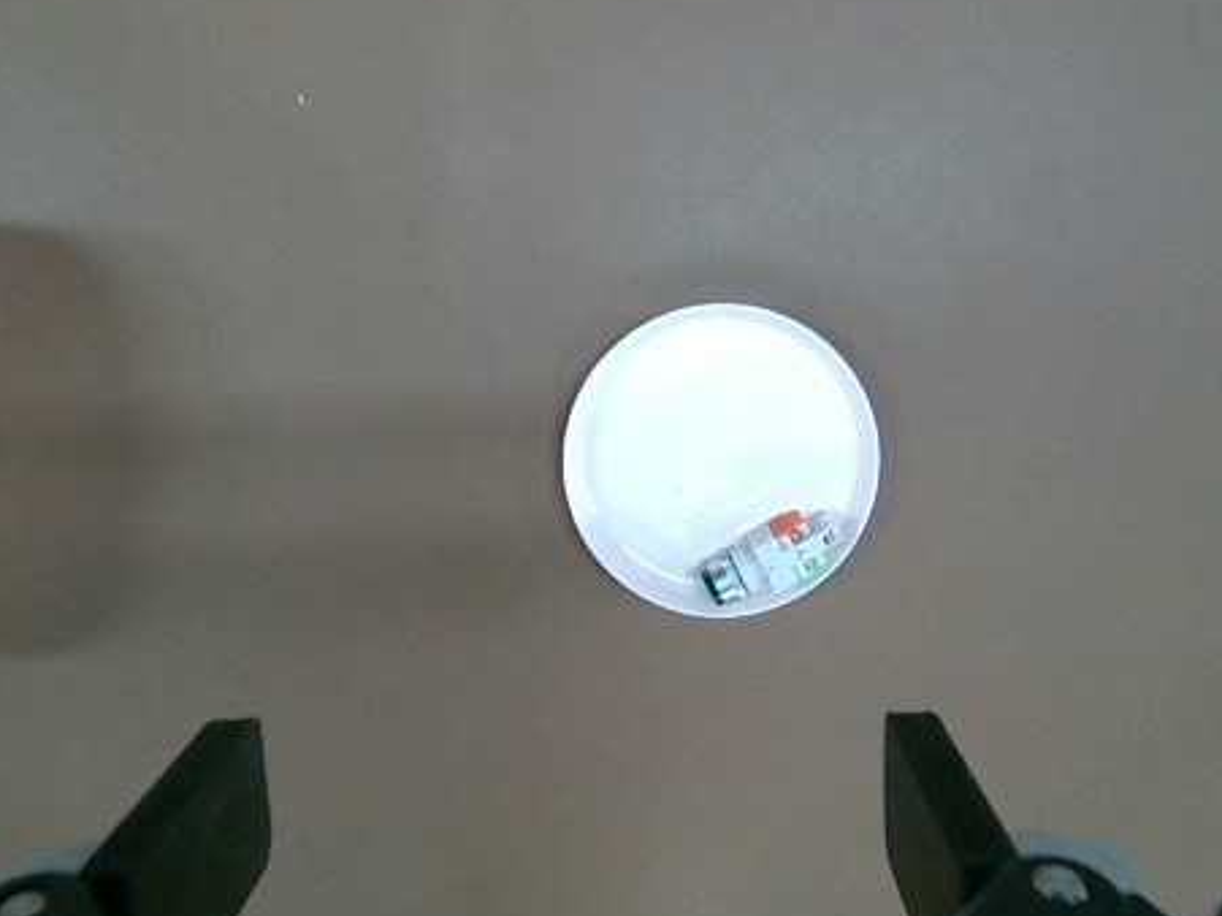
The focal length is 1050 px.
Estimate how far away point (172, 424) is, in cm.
62.2
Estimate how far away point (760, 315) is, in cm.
61.1
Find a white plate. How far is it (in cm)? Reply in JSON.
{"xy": [722, 418], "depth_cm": 62.4}
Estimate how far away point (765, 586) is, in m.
0.605
